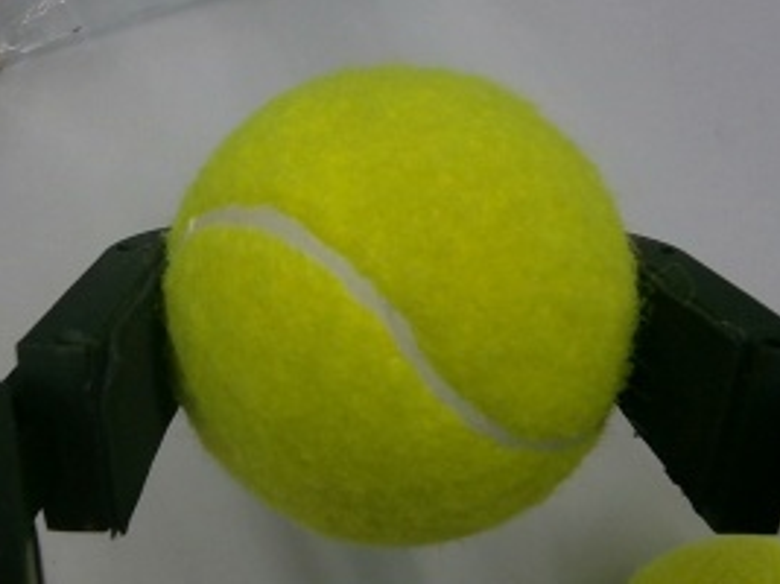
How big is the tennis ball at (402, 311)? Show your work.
Physical size ≈ 5.6 cm
Edge pixels: (378, 67), (425, 541)
Size in pixels = sqrt((425 - 378)^2 + (541 - 67)^2) = 476 px
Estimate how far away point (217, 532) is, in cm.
15.5
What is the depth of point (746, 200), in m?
0.205
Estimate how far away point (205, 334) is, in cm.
7.3
